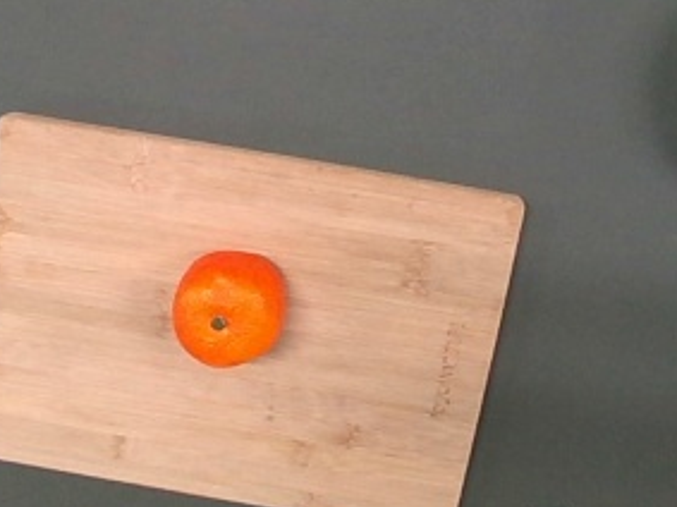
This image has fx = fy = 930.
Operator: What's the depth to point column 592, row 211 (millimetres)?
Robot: 587 mm
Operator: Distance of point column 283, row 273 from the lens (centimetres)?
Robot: 59.0 cm
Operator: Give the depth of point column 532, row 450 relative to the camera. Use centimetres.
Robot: 63.3 cm
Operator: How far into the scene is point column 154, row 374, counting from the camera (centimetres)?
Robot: 61.4 cm
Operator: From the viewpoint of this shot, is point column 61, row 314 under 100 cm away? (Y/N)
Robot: Y
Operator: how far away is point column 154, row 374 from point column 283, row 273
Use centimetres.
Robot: 11.2 cm
